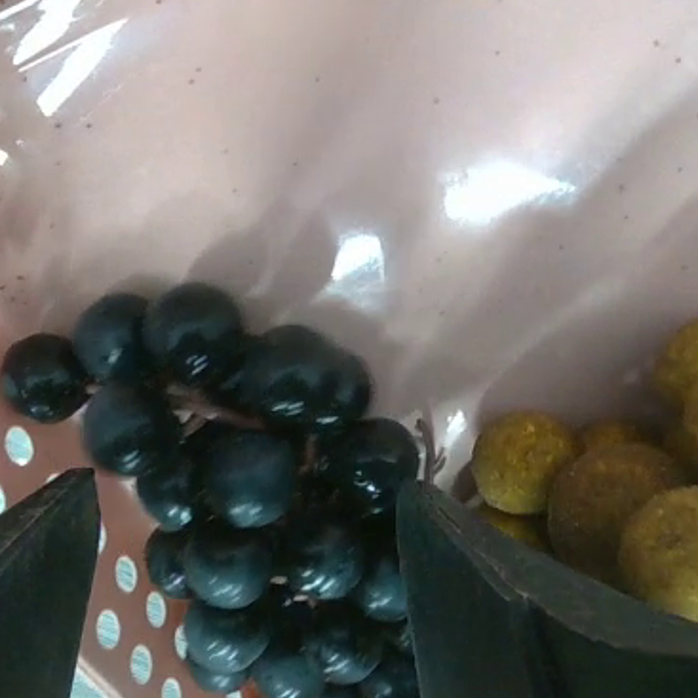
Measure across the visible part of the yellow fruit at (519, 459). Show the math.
Real span ≈ 2.2 cm
Endpoints: (492, 507), (545, 414)
Span in the image = √((545 - 492)² + (507 - 414)²) = 107 px
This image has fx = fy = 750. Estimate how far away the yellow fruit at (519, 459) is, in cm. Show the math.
Depth = focal length · real span / span in the image = 750 · 2.2 / 107 = 15.4 cm
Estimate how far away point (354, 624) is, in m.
0.16
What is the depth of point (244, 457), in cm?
13.2
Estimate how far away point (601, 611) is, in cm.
8.0
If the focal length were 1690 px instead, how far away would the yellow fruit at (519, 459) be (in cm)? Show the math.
Depth = focal length · real span / span in the image = 1690 · 2.2 / 107 = 34.7 cm
